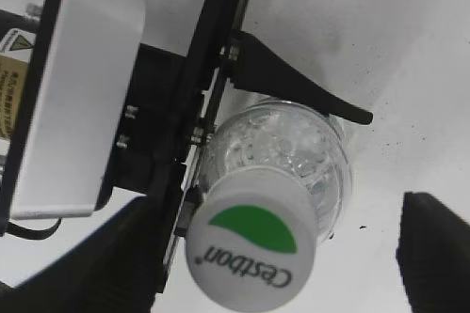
Prompt: Estimate the straight-line distance from the gripper tips to the cap. Answer in meters.
Response: approx. 0.015 metres

Prompt: Estimate the straight-line distance from the gripper tips to the bottle. Answer in meters.
Response: approx. 0.014 metres

